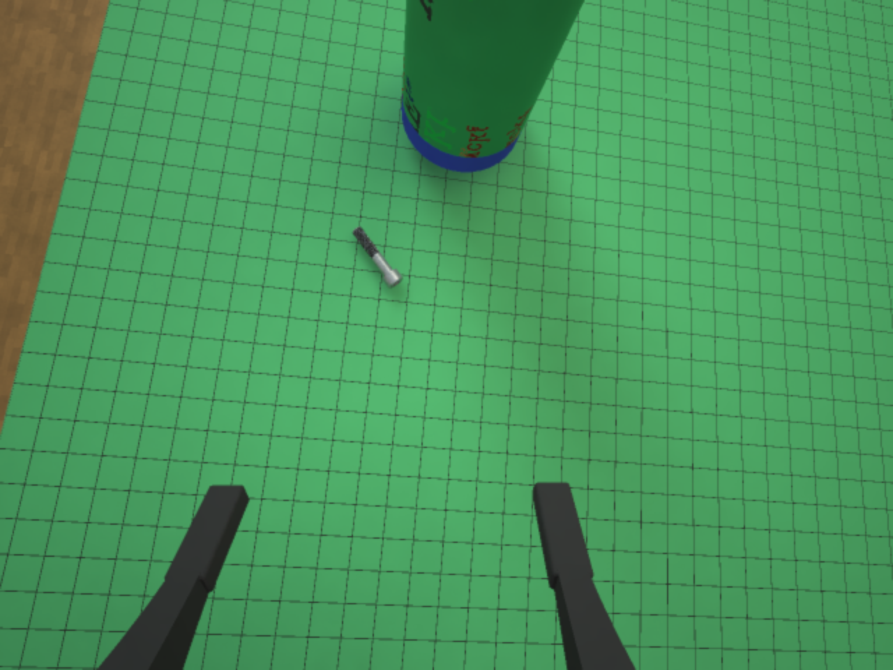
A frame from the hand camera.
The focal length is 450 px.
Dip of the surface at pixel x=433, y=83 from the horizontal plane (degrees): 90 degrees
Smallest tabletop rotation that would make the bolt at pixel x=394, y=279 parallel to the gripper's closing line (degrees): 54 degrees
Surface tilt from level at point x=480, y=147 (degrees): 90 degrees
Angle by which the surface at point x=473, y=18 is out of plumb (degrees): 0 degrees
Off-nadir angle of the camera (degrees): 12 degrees
